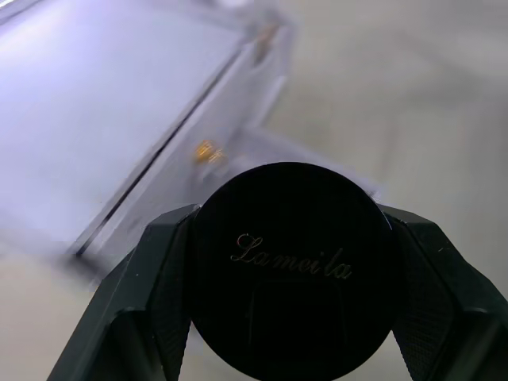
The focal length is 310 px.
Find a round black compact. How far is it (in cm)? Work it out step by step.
Pixel: (297, 277)
Opposite edges: (195, 271), (401, 271)
Span in pixels = 401 - 195 = 206 px
Real span ≈ 4.9 cm
Distance = focal length * real span / span in pixels = 310 * 4.9 / 206 = 7.4 cm
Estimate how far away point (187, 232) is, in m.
0.08
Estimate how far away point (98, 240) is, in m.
0.12
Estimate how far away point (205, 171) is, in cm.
18.6
